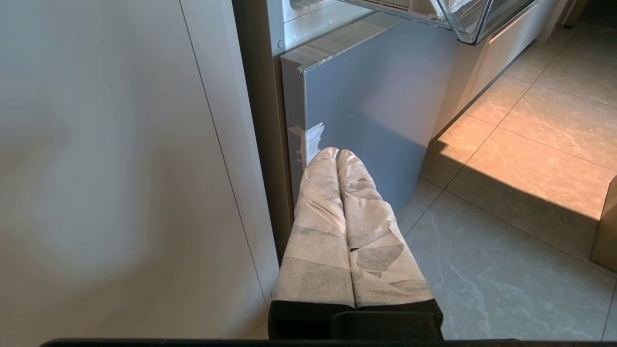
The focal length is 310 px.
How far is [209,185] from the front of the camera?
20.26 inches

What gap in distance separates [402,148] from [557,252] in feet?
2.42

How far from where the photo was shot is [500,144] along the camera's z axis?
1.55 m

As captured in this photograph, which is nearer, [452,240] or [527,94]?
[452,240]

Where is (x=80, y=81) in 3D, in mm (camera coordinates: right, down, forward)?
(-220, -92, 310)

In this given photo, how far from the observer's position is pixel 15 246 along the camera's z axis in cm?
33.9

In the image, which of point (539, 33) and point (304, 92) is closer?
point (304, 92)

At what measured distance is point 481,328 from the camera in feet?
3.06

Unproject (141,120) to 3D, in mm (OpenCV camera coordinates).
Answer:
(-195, -65, 376)

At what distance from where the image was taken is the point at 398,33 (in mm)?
565

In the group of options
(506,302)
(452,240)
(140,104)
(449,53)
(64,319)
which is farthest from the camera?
(452,240)

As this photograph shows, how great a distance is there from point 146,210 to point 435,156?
1355mm

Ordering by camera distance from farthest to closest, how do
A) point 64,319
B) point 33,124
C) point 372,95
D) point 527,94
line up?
1. point 527,94
2. point 372,95
3. point 64,319
4. point 33,124

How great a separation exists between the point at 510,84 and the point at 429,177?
3.614 ft

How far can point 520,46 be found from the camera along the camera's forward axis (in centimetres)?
210.7

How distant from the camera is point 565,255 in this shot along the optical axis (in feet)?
3.60

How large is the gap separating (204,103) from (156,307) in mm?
381

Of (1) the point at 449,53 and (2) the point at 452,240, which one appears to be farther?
(2) the point at 452,240

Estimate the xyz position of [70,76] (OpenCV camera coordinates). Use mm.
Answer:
(-224, -94, 302)

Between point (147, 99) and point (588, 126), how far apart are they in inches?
81.83

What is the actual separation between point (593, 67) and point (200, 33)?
2.70 meters

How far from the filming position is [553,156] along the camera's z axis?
1471 mm

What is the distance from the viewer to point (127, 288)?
1.601 ft
